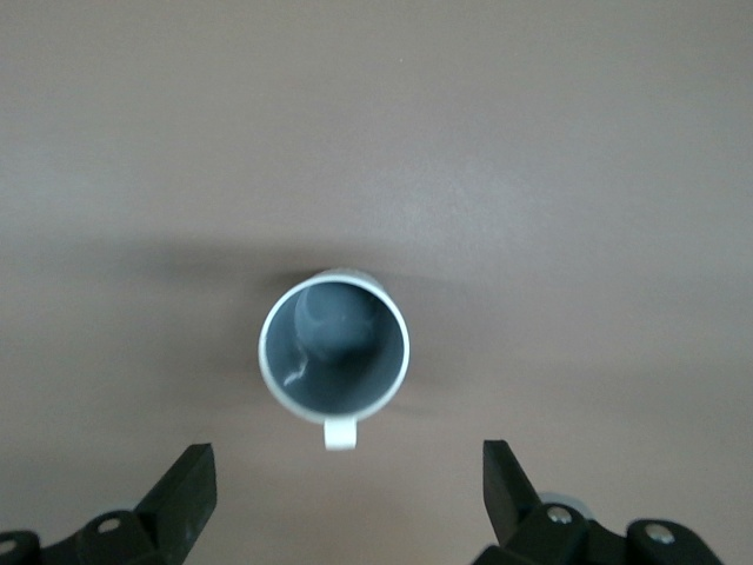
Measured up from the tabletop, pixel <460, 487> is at 0.0 inches.
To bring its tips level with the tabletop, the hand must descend 7.4 inches.
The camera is 13.6 inches above the tabletop.
